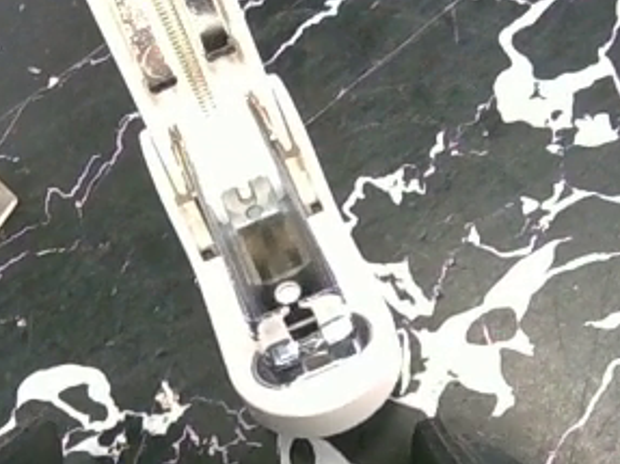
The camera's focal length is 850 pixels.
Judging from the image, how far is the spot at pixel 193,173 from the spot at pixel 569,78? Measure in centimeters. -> The spot at pixel 193,173 and the spot at pixel 569,78 are 7.4 cm apart.
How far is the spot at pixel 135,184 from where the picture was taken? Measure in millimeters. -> The z-distance from the camera to the spot at pixel 135,184 is 176 mm.
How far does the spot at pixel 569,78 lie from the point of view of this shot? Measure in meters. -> Seen from the camera, the spot at pixel 569,78 lies at a depth of 0.167 m.
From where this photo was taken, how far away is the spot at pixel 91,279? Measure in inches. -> From where the picture was taken, the spot at pixel 91,279 is about 6.8 in away.
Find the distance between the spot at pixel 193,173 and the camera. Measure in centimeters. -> In this image, the depth of the spot at pixel 193,173 is roughly 15.0 cm.
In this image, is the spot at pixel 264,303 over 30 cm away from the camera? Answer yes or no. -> no
